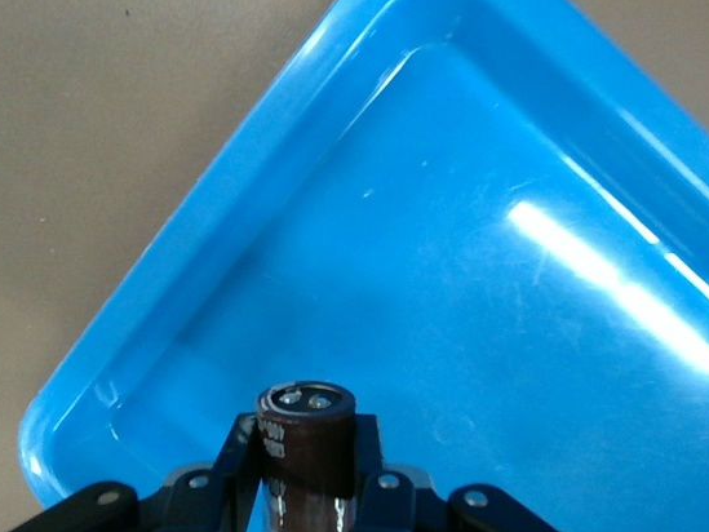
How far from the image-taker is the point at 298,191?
18.8cm

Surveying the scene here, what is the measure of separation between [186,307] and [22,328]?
8.4cm

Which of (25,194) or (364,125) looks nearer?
(364,125)

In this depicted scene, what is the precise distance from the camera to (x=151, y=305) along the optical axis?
17.1 centimetres

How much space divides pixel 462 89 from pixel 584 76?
0.042 meters

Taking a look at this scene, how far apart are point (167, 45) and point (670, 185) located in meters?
0.181

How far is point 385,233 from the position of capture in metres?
0.190

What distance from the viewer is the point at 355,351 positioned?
0.202 m

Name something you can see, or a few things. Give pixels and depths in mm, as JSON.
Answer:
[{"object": "dark brown electrolytic capacitor", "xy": [304, 428], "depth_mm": 134}]

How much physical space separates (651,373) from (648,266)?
1.69 inches

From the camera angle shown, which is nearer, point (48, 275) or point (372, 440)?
point (372, 440)

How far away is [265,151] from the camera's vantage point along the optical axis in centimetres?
15.7

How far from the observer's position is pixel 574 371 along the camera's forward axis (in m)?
0.198

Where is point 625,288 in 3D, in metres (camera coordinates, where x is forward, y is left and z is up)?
(0.189, -0.101, -0.008)

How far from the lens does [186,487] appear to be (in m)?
0.114

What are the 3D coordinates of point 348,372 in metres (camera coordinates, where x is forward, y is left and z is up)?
(0.204, 0.003, -0.043)

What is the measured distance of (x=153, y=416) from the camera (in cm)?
21.4

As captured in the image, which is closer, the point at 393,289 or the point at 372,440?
the point at 372,440
